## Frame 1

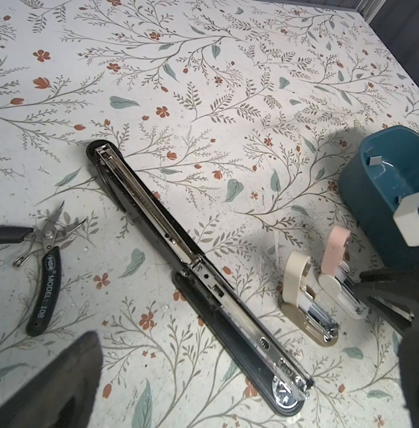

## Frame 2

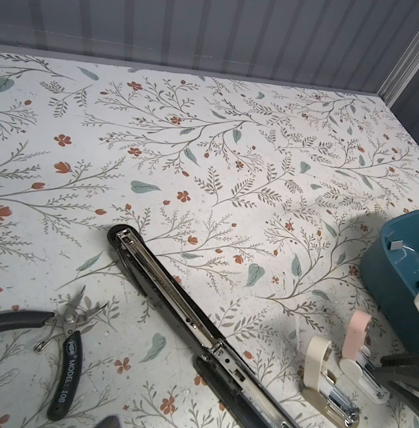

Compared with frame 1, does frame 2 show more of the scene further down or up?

up

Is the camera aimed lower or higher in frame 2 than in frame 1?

higher

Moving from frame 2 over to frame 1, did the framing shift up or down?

down

